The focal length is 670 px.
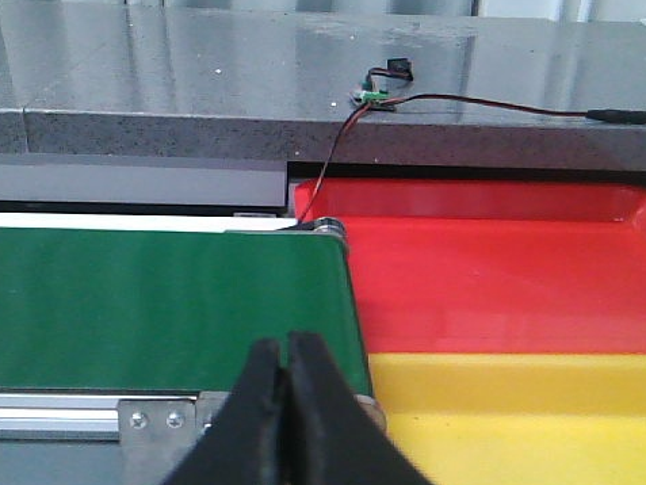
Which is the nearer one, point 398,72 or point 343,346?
point 343,346

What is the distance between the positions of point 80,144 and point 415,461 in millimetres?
375

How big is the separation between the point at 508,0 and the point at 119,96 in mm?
826

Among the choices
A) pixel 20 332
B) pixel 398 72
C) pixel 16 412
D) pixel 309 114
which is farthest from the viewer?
pixel 398 72

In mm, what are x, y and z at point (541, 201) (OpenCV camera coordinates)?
(195, -38, 613)

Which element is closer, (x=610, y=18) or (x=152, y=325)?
(x=152, y=325)

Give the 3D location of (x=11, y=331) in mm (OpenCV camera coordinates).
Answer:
(-150, 43, 317)

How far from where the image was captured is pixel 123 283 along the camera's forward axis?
1.183 ft

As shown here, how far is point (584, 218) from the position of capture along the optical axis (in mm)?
624

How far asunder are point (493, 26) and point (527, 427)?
0.818 m

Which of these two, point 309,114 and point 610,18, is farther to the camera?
point 610,18

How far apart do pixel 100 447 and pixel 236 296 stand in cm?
10.1

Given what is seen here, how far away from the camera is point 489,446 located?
36.8cm

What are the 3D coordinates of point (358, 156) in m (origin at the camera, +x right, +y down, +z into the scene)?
(0.030, -0.074, 0.572)

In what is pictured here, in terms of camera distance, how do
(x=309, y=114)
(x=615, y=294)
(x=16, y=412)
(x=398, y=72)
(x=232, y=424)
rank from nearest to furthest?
(x=232, y=424), (x=16, y=412), (x=615, y=294), (x=309, y=114), (x=398, y=72)

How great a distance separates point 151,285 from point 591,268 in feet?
1.178

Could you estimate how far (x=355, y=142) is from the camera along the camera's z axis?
0.566 meters

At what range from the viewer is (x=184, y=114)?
55.2 centimetres

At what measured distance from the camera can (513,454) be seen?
0.363m

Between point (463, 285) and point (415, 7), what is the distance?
84.6cm

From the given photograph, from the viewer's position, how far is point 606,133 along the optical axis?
1.901 ft

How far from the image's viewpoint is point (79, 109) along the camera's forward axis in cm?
54.7

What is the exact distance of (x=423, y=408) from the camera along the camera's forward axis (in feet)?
1.266
